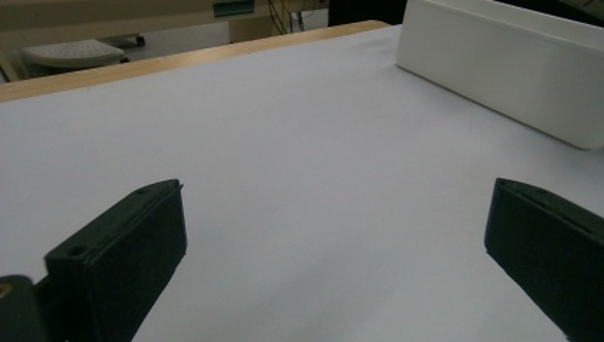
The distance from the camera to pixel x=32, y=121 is 28cm.
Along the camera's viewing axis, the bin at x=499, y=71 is 34cm out.
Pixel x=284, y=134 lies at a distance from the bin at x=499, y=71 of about 25cm.
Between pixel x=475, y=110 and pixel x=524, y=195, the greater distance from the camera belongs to pixel x=475, y=110.
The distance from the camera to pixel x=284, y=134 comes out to 30cm.
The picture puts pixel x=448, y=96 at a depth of 39cm.
